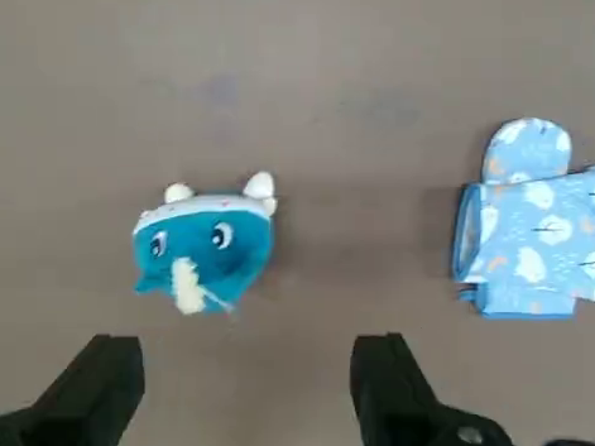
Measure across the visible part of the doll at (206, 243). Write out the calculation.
Physical span: about 13.8 cm
Edge pixels: (133, 246), (273, 241)
Span in pixels = sqrt((273 - 133)^2 + (246 - 241)^2) = 140 px
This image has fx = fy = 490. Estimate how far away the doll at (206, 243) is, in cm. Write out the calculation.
Distance from the camera = focal length * physical span / span in pixels = 490 * 13.8 / 140 = 48.3 cm
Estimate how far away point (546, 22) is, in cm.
59.5
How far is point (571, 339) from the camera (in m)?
0.67
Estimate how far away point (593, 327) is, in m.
0.67
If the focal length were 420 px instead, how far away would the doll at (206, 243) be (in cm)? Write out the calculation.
Distance from the camera = focal length * physical span / span in pixels = 420 * 13.8 / 140 = 41.4 cm
